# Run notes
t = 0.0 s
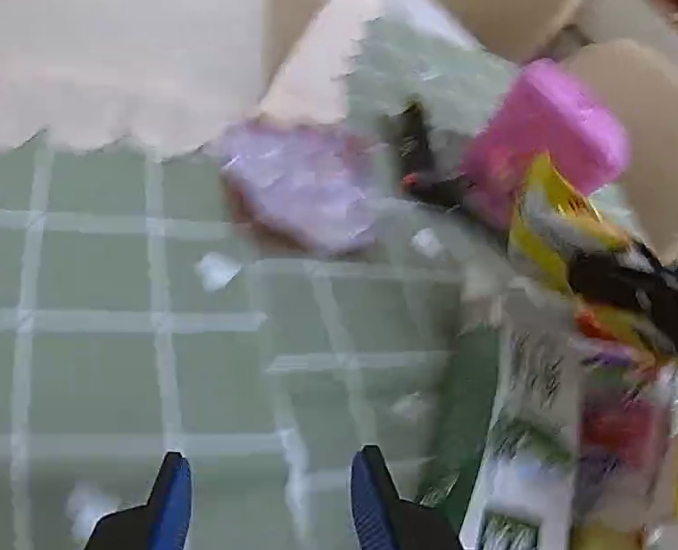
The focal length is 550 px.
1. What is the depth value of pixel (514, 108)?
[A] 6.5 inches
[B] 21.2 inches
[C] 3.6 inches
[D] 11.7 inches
D
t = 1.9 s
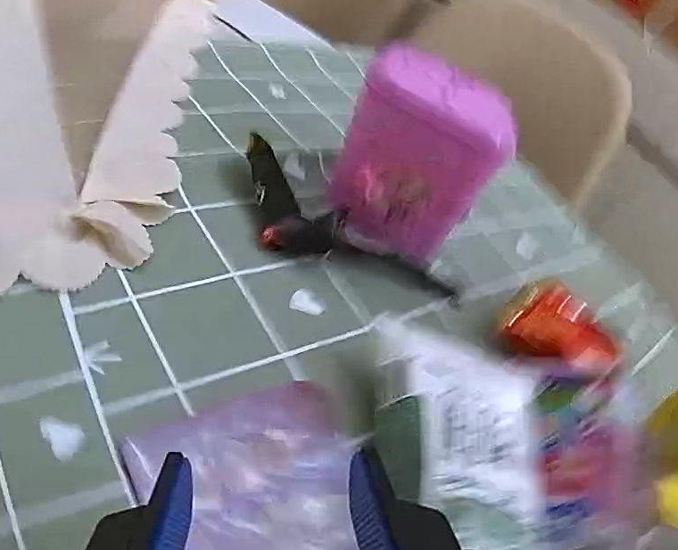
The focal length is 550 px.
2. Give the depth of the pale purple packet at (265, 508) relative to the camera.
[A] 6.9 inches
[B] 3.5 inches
A
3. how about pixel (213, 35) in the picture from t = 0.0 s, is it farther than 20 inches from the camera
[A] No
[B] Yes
A
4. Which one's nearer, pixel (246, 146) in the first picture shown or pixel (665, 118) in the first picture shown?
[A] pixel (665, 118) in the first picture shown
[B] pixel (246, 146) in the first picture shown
B
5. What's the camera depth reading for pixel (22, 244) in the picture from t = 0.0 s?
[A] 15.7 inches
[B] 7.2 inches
B
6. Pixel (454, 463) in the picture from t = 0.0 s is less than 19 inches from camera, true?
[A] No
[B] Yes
B
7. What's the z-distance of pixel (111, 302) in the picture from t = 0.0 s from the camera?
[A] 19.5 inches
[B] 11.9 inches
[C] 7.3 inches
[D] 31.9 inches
C
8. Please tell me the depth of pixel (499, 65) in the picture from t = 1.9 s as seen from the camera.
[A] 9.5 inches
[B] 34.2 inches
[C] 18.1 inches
B
